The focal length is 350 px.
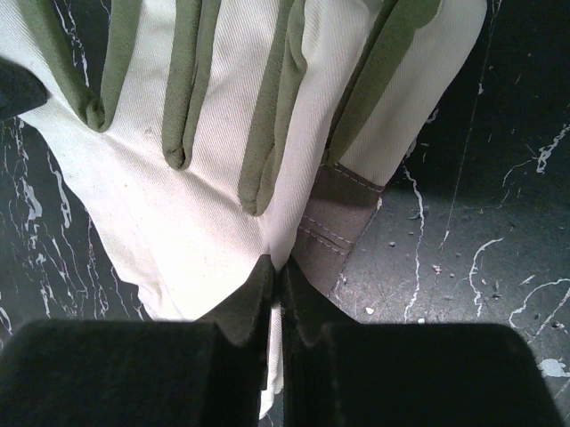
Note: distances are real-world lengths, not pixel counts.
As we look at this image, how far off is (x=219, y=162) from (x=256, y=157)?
1.8cm

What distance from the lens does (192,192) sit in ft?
0.55

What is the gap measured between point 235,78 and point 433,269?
12.7cm

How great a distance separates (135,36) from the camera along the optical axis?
0.506ft

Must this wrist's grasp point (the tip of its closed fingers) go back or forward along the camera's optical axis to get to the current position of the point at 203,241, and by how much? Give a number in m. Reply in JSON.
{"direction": "forward", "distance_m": 0.030}

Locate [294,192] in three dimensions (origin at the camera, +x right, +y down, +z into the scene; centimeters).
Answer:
(0.3, -0.9, 13.2)

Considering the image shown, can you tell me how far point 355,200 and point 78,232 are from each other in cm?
25.9

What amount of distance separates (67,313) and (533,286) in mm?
406

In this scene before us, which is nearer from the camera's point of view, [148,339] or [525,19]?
[148,339]

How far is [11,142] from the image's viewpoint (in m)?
0.32

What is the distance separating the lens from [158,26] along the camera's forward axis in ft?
0.51

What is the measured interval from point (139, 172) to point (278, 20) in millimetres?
96

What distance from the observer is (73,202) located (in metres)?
0.30

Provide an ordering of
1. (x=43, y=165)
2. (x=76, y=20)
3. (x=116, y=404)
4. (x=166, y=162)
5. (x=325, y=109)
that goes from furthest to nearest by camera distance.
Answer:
(x=43, y=165) → (x=76, y=20) → (x=166, y=162) → (x=325, y=109) → (x=116, y=404)

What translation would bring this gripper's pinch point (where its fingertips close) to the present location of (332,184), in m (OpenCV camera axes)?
(0.024, -0.034, 0.009)

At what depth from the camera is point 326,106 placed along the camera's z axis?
0.404 feet

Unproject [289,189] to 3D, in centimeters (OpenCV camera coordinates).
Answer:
(0.1, -1.1, 13.3)

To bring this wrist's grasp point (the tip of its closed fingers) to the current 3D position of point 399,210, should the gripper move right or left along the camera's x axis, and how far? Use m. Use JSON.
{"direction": "right", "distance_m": 0.057}

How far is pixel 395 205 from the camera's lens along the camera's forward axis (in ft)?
0.55

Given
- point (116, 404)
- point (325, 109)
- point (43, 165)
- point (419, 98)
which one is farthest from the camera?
point (43, 165)

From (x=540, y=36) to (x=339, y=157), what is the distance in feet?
0.27

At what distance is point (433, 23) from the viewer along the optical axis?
131mm

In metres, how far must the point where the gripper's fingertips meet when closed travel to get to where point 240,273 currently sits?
0.04

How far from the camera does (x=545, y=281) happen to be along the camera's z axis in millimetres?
146

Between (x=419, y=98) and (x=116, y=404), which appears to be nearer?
(x=116, y=404)

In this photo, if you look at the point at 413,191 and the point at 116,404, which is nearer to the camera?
the point at 116,404

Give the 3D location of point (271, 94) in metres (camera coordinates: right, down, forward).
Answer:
(-0.006, -0.052, 0.146)
